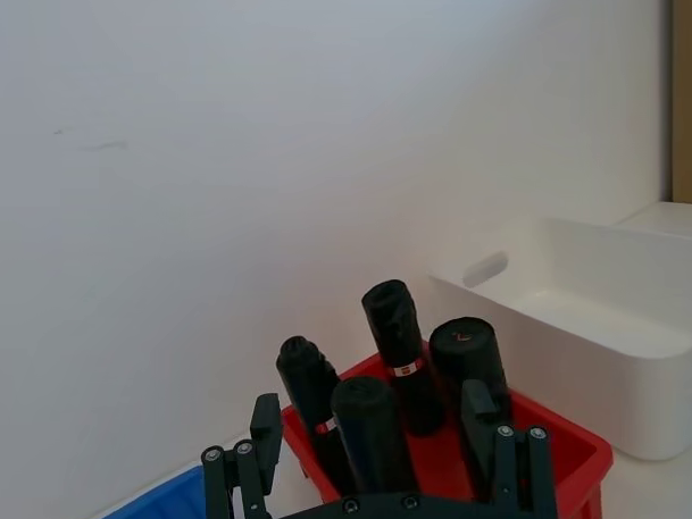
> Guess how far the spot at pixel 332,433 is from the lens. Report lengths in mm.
Roughly 374 millimetres.
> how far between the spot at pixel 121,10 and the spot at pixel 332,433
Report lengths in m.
That's roughly 0.414 metres.
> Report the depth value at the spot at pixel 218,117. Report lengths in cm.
I'd estimate 45.2 centimetres.
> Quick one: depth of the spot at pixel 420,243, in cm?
Around 59.4 centimetres.
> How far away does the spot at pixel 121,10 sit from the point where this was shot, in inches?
Roughly 15.6 inches from the viewpoint.
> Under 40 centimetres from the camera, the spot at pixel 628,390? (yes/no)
Yes.
